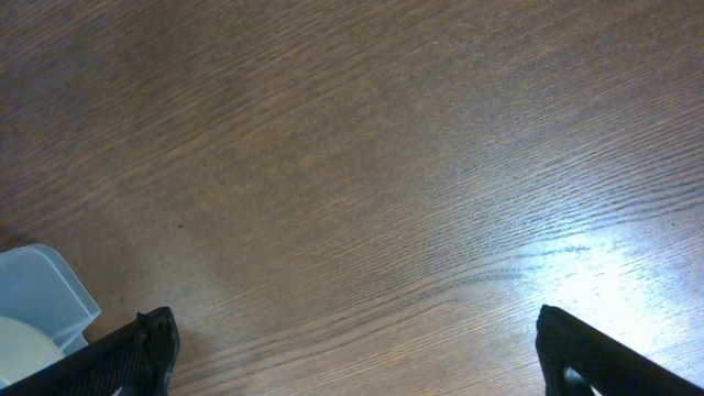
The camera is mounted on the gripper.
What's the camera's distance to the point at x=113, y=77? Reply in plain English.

9.0in from the camera.

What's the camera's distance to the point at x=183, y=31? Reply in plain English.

8.7in from the camera.

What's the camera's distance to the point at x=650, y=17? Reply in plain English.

8.2in from the camera.

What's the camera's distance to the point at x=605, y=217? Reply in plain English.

9.3in from the camera.

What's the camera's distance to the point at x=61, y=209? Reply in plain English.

9.9in from the camera.

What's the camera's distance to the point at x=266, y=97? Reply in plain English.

9.0in from the camera.

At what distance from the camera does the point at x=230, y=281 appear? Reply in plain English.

I'd say 10.3in.

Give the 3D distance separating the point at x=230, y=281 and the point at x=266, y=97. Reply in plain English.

About 5.3in apart.

